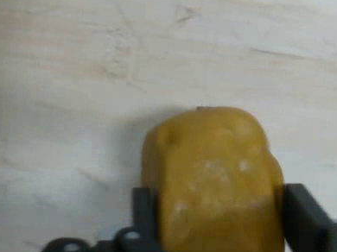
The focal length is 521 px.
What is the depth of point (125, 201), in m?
0.236
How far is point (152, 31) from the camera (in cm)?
25.2
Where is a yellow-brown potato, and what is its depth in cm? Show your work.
Location: (219, 197)
Opposite edges: (157, 201), (282, 199)
Apparent size = sqrt((282 - 157)^2 + (201 - 199)^2) = 125 px
Physical size: about 4.5 cm
Depth = focal length * physical size / apparent size = 521 * 4.5 / 125 = 18.8 cm
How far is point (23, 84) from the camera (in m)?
0.238
